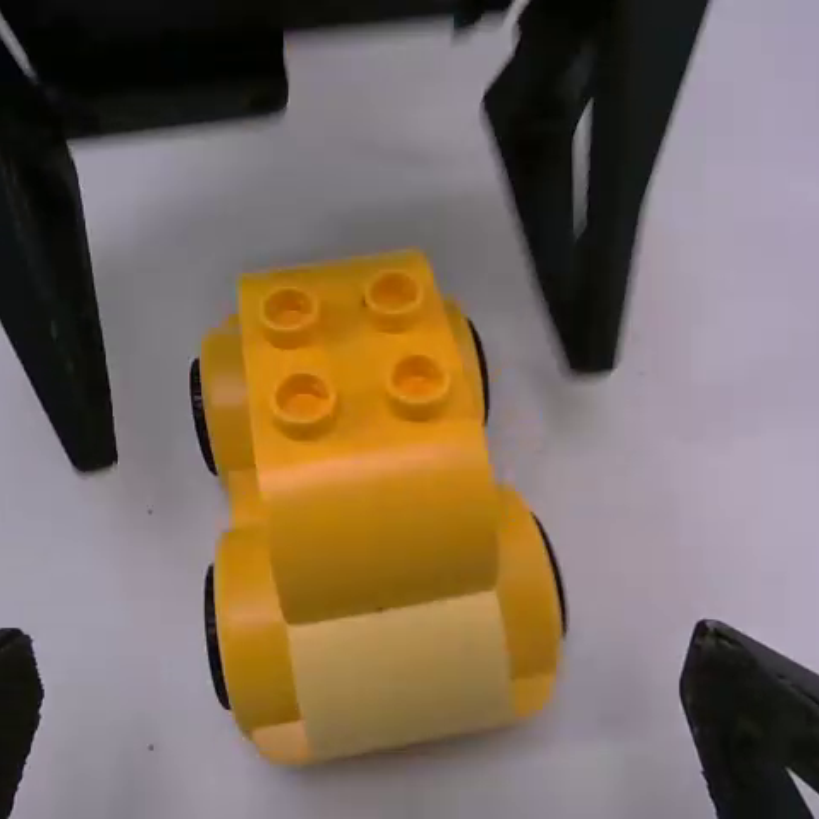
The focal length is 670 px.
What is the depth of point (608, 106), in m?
0.113
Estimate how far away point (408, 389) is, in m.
0.098
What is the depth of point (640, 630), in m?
0.132
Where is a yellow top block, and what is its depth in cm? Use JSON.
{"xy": [377, 495], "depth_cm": 9.1}
